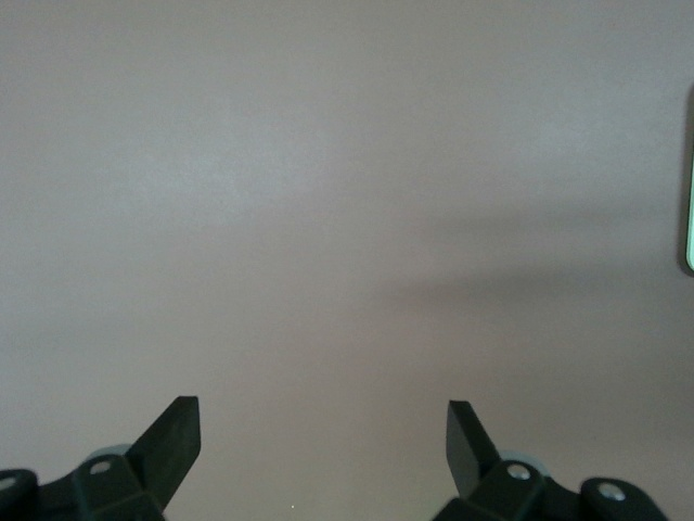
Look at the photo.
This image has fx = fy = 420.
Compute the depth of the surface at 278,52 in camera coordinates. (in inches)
21.2
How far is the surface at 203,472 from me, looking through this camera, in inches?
25.2
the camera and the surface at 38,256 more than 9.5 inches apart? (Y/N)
Y
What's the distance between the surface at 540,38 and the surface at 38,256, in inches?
29.2
